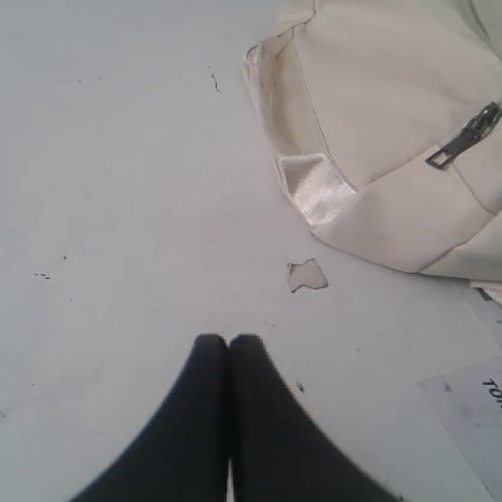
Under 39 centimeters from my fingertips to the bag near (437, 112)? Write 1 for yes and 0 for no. 1
